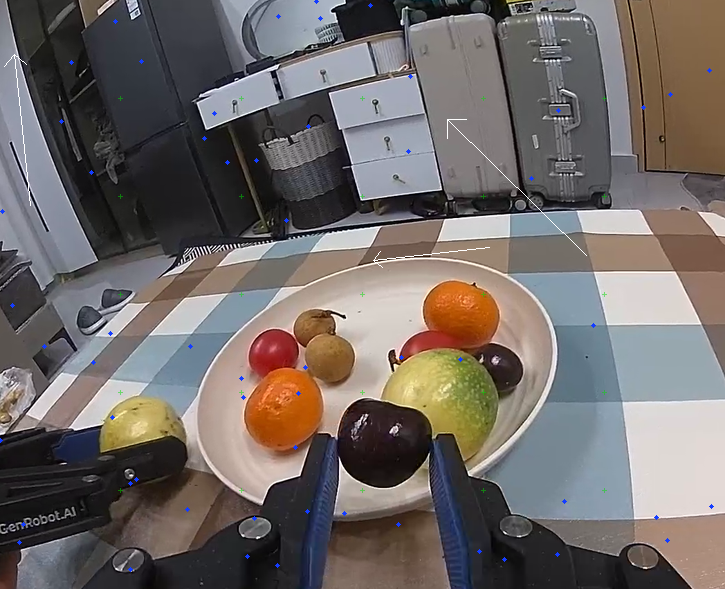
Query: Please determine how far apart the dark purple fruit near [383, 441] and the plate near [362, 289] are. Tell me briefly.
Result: The distance is about 20 centimetres.
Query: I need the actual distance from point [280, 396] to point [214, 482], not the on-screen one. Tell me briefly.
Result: 7 centimetres or so.
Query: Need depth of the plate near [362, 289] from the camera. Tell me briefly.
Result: Looks like 31 centimetres.
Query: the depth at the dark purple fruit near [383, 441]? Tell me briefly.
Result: The depth is 11 centimetres.
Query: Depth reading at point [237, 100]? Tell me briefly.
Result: The camera is 159 centimetres from point [237, 100].
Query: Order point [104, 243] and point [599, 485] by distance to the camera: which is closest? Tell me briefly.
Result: That would be point [599, 485].
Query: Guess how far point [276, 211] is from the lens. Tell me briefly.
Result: About 206 centimetres from the camera.
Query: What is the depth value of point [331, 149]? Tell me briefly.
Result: Point [331, 149] sits about 176 centimetres away.
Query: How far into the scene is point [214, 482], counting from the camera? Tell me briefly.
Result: Around 20 centimetres.
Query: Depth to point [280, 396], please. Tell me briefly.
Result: About 19 centimetres from the camera.
